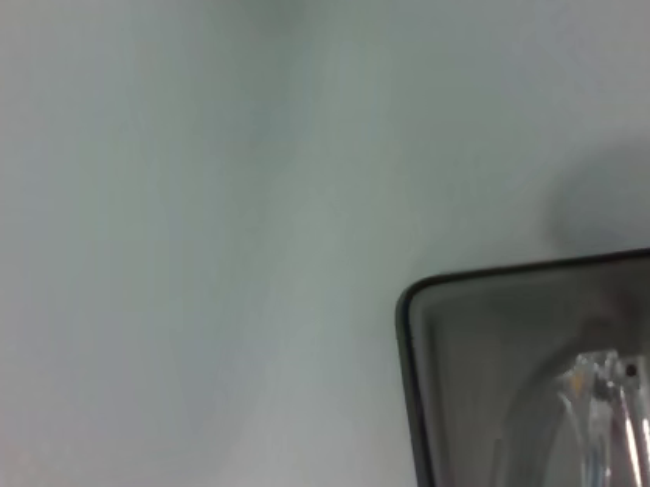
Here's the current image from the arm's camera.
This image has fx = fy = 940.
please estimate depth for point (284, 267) About 8.9 inches
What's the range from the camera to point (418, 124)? About 9.1 inches
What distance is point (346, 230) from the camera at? About 9.0 inches
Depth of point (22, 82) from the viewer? About 8.8 inches
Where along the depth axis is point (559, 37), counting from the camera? About 9.3 inches
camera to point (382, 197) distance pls About 9.0 inches
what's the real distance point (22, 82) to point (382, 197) About 3.6 inches
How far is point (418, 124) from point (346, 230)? About 1.2 inches
